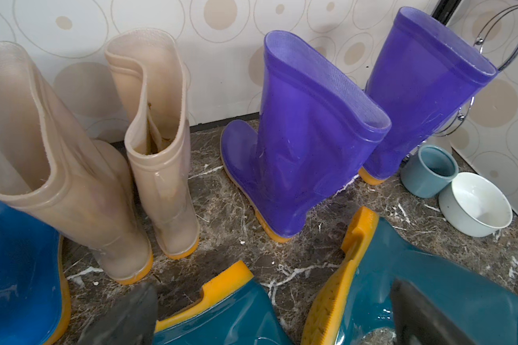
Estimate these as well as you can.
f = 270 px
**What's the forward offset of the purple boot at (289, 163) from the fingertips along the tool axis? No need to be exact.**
Approx. 22 centimeters.

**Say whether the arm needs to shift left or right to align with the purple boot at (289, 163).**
Right.

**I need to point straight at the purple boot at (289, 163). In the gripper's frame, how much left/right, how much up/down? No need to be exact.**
2 centimeters to the right, 8 centimeters down.

